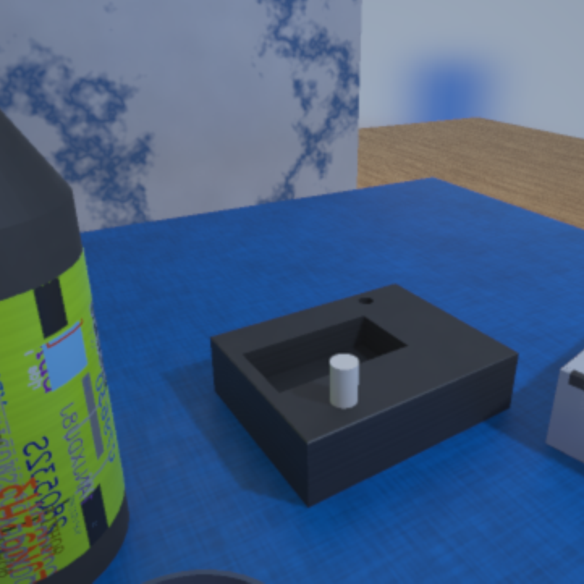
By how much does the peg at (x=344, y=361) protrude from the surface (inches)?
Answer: approx. 0.7 inches
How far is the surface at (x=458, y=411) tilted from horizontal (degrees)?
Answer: approx. 90°
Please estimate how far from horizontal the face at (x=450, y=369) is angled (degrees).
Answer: approx. 0°
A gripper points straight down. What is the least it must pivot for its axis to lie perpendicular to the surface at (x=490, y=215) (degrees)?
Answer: approx. 0°
